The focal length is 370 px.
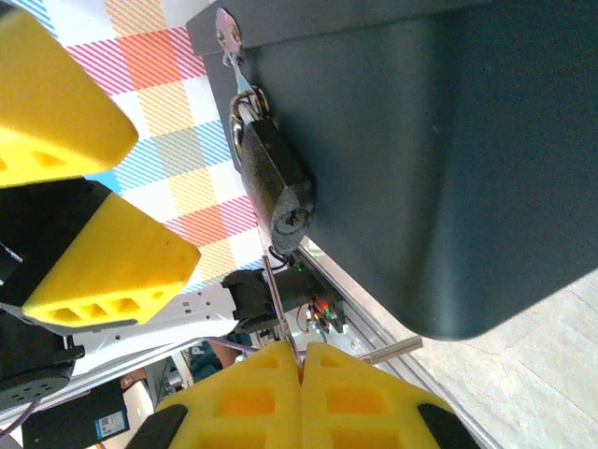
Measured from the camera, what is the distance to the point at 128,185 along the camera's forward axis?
724mm

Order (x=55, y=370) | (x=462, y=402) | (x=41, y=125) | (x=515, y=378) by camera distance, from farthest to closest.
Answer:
(x=55, y=370) > (x=462, y=402) > (x=515, y=378) > (x=41, y=125)

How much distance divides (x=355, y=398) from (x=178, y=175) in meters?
0.743

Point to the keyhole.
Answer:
[296,222]

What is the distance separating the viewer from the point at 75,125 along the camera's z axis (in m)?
0.081

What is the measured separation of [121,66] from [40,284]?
24.79 inches

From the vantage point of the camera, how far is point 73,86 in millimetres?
83

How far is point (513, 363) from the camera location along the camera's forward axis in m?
0.233

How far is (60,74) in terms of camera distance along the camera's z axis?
0.270ft

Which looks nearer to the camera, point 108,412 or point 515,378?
point 515,378

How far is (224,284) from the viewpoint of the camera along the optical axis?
52.1cm

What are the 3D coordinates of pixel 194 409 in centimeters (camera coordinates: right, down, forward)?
(-1.7, 3.2, 6.3)

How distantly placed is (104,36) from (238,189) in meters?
0.372

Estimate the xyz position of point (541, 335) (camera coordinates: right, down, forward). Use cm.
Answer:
(13.9, 6.2, 20.5)

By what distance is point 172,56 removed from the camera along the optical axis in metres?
0.671

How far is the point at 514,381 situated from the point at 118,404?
1.046 m

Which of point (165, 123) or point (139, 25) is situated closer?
point (139, 25)

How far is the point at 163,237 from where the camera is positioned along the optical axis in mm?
141
